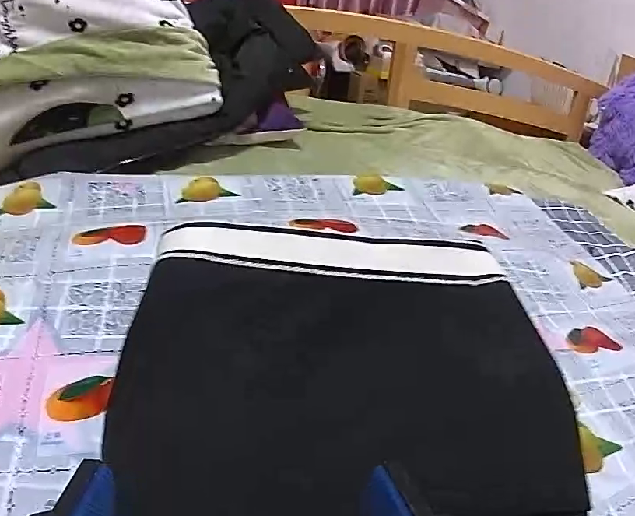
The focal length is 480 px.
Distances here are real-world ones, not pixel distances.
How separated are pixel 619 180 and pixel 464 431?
4.255 ft

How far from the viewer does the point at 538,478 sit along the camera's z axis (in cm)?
26.3

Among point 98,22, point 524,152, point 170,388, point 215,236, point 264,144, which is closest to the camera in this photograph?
point 170,388

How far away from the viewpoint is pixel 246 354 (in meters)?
0.309

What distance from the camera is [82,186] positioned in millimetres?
600

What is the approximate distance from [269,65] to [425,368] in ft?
2.208

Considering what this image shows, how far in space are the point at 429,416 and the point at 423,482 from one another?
0.161 ft

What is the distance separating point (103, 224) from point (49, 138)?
221mm

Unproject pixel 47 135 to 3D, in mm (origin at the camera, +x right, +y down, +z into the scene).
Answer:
(-392, -200, 622)

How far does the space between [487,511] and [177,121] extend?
2.223ft

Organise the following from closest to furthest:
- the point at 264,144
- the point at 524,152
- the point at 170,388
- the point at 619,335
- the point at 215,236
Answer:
1. the point at 170,388
2. the point at 215,236
3. the point at 619,335
4. the point at 264,144
5. the point at 524,152

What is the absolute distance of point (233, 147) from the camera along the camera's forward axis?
83.1 centimetres

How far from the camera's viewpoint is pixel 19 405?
286mm

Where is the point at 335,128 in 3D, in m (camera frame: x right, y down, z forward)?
(0.043, -0.281, 1.011)

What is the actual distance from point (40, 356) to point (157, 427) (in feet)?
0.507

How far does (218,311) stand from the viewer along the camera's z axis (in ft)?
1.085

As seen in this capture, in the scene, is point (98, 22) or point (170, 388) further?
point (98, 22)

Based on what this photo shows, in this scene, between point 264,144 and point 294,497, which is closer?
point 294,497

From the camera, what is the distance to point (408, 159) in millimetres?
908

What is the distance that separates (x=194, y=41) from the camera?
2.318 ft

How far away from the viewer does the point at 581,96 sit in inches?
53.08

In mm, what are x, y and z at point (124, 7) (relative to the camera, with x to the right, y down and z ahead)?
(-264, -389, 607)

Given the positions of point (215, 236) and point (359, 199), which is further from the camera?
point (359, 199)
